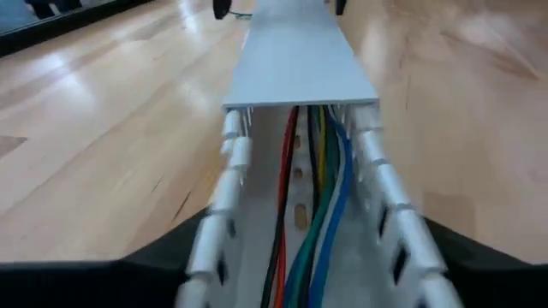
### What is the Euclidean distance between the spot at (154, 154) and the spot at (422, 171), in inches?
approx. 7.0 inches

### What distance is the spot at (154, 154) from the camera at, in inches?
approx. 7.6 inches

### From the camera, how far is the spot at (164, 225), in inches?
approx. 5.8 inches

